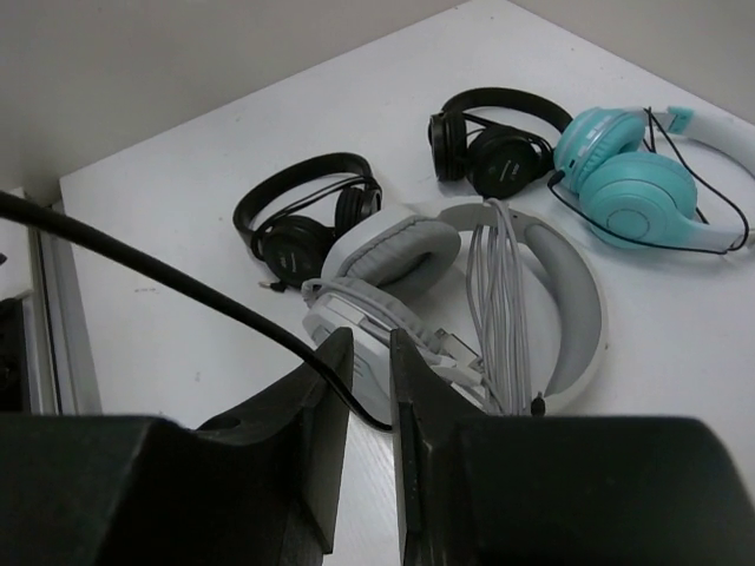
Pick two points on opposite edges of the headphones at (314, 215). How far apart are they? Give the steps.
Physical span ≈ 13.2 cm
Opposite edges: (251, 250), (377, 182)
Span in pixels = √((377 - 251)² + (250 - 182)²) = 143 px
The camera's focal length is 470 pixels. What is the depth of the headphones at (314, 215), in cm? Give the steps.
Depth = focal length × physical span / span in pixels = 470 × 13.2 / 143 = 43.4 cm
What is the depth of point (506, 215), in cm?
36.2
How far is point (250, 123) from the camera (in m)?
0.61
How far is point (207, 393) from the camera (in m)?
0.39
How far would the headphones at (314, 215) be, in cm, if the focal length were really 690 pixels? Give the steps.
Depth = focal length × physical span / span in pixels = 690 × 13.2 / 143 = 63.7 cm
